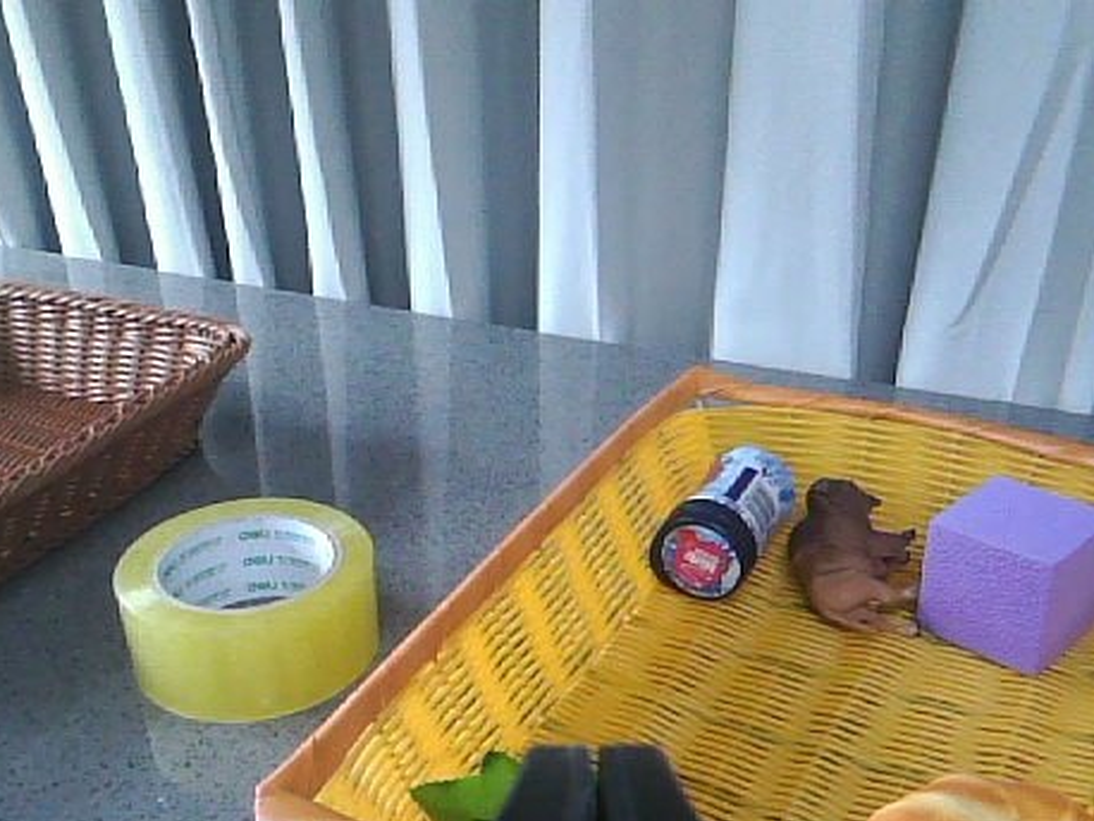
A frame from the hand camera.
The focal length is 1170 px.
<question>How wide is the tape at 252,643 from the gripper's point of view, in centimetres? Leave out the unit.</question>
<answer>10.7</answer>
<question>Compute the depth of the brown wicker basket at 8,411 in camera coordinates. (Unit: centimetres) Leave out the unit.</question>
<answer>73.4</answer>
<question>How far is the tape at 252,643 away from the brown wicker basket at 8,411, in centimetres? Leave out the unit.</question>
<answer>34.1</answer>
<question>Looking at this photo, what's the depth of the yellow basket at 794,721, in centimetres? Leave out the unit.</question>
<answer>51.1</answer>
